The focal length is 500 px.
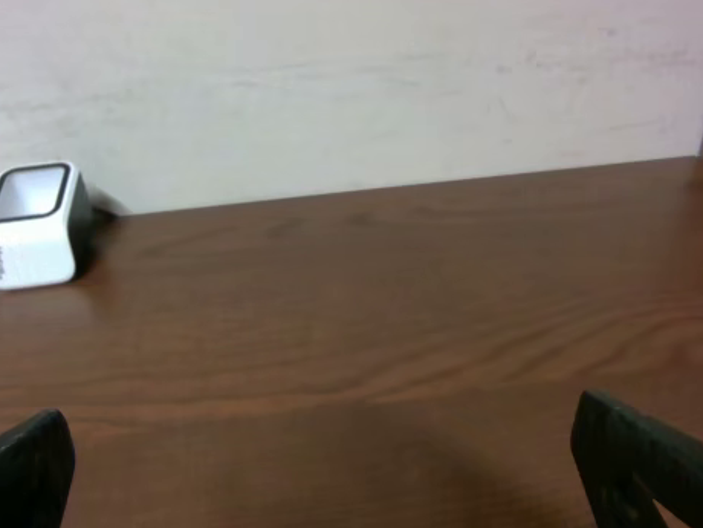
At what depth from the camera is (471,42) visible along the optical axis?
549mm

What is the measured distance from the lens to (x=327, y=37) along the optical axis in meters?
0.522

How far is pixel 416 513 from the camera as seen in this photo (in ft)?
0.845

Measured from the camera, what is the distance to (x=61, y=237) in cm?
43.2

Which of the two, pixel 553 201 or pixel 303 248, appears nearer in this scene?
pixel 303 248

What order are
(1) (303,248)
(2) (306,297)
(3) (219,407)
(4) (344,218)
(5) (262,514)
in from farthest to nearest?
(4) (344,218)
(1) (303,248)
(2) (306,297)
(3) (219,407)
(5) (262,514)

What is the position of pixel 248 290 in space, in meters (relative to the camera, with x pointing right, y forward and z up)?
(-0.093, 0.439, -0.023)

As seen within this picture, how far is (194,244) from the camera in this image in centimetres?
51.6

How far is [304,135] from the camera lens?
570mm

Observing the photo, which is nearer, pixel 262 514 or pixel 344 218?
pixel 262 514

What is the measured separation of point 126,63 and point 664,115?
629 mm

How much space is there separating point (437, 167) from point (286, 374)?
14.35 inches

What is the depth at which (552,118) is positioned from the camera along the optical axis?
1.994 ft

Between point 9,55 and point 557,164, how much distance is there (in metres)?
0.636

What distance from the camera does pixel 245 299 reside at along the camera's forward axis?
42.7cm

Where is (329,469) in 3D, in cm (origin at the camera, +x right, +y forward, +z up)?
(-1.3, 28.1, -11.6)

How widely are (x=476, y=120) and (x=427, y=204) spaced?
11.8cm

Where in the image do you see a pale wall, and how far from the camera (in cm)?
(286, 83), 53.9 cm
